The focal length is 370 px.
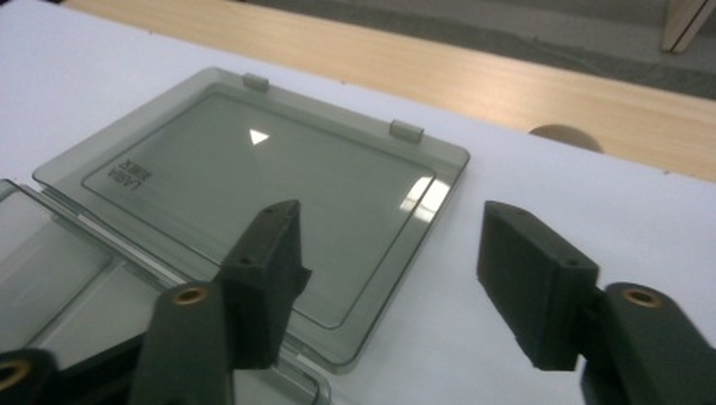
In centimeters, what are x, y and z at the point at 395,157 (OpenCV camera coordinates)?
(2.2, -2.7, 21.2)

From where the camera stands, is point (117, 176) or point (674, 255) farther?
point (117, 176)

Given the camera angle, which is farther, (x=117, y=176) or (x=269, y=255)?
(x=117, y=176)

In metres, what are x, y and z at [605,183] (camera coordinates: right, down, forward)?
(0.133, -0.011, 0.196)

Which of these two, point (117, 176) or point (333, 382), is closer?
point (333, 382)

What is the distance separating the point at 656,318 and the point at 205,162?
0.22 m

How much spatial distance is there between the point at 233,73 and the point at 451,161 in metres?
0.17

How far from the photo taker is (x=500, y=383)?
148 mm

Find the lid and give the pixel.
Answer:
(254, 184)

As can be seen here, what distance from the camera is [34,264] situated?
164 millimetres

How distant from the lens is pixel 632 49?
1.22 m

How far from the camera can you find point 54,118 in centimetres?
26.4

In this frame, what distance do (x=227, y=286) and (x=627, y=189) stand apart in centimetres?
20.9

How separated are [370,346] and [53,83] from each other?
1.047ft

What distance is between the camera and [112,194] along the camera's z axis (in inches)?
8.38

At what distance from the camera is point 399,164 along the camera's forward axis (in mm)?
209

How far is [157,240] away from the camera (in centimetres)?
19.5

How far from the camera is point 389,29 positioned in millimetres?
1402
